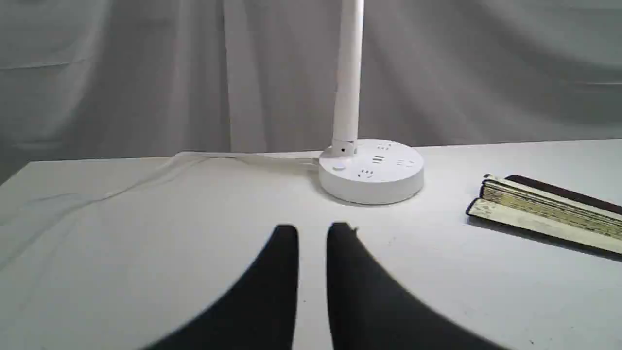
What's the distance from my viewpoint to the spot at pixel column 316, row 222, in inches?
approximately 20.3 in
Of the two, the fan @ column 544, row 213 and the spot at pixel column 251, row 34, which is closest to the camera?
the fan @ column 544, row 213
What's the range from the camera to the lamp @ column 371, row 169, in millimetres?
approximately 568 mm
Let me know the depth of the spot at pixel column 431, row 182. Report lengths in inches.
approximately 23.5 in
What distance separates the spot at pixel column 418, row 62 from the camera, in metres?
approximately 1.476 m
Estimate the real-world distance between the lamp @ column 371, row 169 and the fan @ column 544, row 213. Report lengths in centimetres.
approximately 20.5 cm
